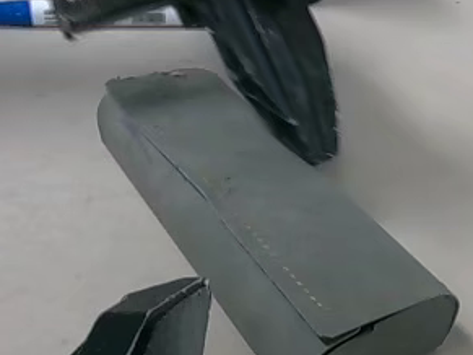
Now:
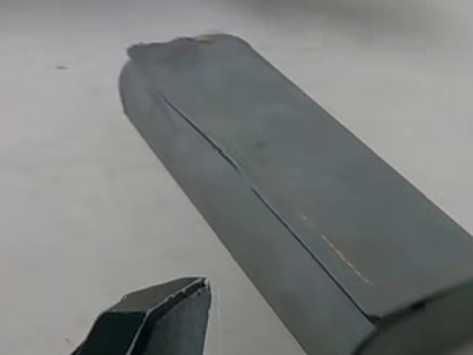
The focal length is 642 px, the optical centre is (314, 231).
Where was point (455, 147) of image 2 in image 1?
[414, 177]
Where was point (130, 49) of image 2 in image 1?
[108, 83]
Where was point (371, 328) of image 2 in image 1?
[324, 348]
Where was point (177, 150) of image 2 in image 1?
[152, 180]
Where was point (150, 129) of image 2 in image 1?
[126, 159]
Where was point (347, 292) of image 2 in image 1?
[303, 316]
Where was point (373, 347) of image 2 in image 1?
out of view
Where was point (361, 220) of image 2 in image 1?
[319, 249]
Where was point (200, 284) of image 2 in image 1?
on the gripper
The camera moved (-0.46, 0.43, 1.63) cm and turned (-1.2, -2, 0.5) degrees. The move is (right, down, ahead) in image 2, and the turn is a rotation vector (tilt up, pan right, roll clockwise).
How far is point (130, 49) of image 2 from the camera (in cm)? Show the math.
In image 1: (108, 83)
Lens distortion: small
Without the rotation = (108, 83) rotated by (1.2, 2, -0.5) degrees = (130, 72)
Parallax in y = 72 − 49 = 23 px
Pixels from centre = 72 − 231 = -159 px
Depth = (focal length × move down − pixels from centre × move ahead) ÷ parallax = (642 × 0.43 − (-159) × 1.63) ÷ 23 = (276.06 − (-259.17)) ÷ 23 = 535.23 ÷ 23 = 23.3 cm
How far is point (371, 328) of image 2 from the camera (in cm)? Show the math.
In image 1: (324, 348)
Lens distortion: small
Without the rotation = (324, 348) rotated by (1.2, 2, -0.5) degrees = (347, 334)
Parallax in x = 347 − 371 = -24 px
Pixels from centre = 347 − 314 = 33 px
Depth = (focal length × move right − pixels from centre × move ahead) ÷ parallax = (642 × (-0.46) − 33 × 1.63) ÷ (-24) = (-295.32 − 53.79) ÷ (-24) = -349.11 ÷ (-24) = 14.5 cm
